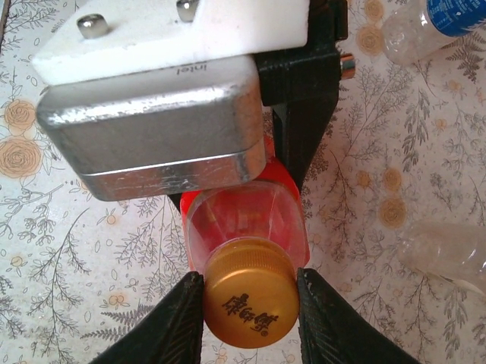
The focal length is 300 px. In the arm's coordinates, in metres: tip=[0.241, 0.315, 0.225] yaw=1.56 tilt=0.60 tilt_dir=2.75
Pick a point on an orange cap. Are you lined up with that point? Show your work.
Orange cap: at (251, 307)
Spot straight below the gripper: (250, 283)
Error right in the image ≈ -0.002 m
Error up in the image ≈ -0.005 m
Image right, in the arm's axes = (cos(yaw), sin(yaw)) = (cos(1.56), sin(1.56)) = (0.011, 1.000)
Image up, in the arm's axes = (-sin(yaw), cos(yaw)) = (-1.000, 0.011)
Move = error right * image right + error up * image up = -0.002 * (0.011, 1.000) + (-0.005) * (-1.000, 0.011) = (0.005, -0.002) m
Target = tip + move = (0.241, 0.315) + (0.005, -0.002) = (0.246, 0.313) m
Distance to move = sqrt(0.005^2 + (-0.002)^2) = 0.005 m
Lined up (within 0.02 m)? 0.005 < 0.02, so yes
